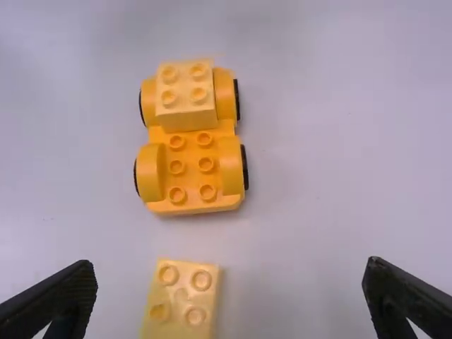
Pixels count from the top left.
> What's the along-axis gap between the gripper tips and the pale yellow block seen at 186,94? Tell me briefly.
The pale yellow block seen at 186,94 is 81 mm ahead.
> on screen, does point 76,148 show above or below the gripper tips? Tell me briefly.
In the photo, point 76,148 is above the gripper tips.
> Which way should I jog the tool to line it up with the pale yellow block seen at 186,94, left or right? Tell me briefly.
Left, that's it.
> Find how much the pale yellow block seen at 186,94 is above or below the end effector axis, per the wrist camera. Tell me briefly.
Shift 46 mm up to line up.
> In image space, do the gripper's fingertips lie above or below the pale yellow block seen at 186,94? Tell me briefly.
The gripper's fingertips appear below the pale yellow block seen at 186,94 in the camera image.
